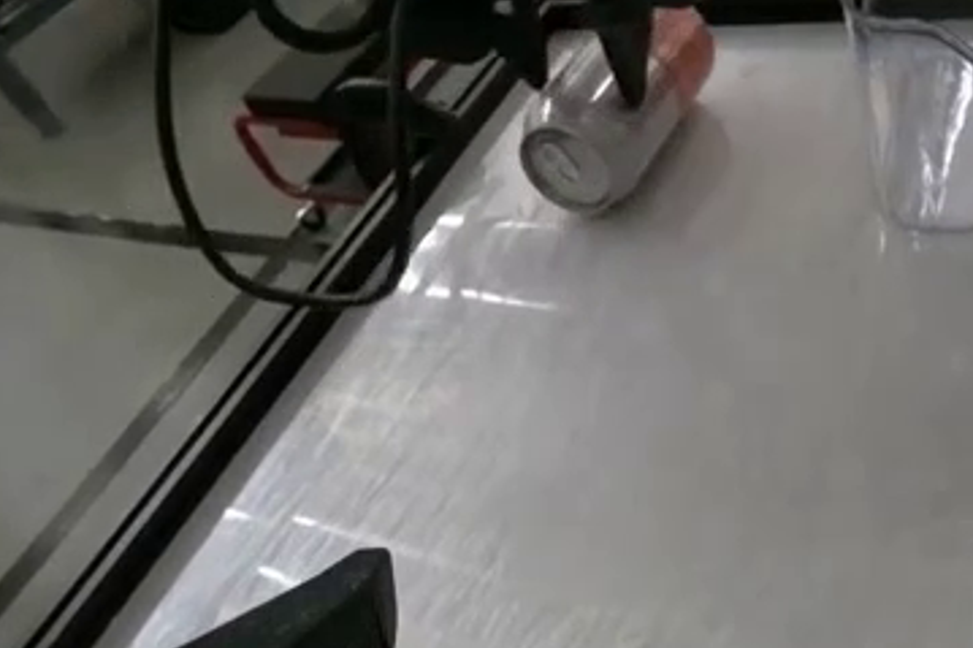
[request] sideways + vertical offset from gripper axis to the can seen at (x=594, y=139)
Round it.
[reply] Shift it 2 cm left and 5 cm up.
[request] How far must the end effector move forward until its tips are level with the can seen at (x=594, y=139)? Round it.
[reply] It's 36 cm.
